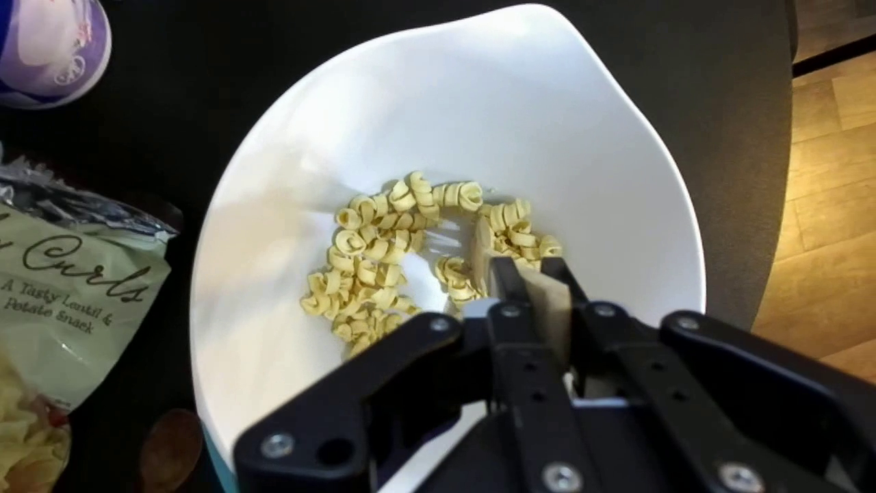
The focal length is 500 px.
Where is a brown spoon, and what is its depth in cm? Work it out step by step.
Position in the image: (174, 440)
Edge pixels: (144, 441), (195, 466)
Size in pixels = sqrt((195 - 144)**2 + (466 - 441)**2) = 57 px
True size ~ 4.2 cm
Depth = focal length * true size / size in pixels = 500 * 4.2 / 57 = 36.8 cm
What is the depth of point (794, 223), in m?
1.399
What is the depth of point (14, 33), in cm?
28.7
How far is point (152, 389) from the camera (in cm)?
38.4
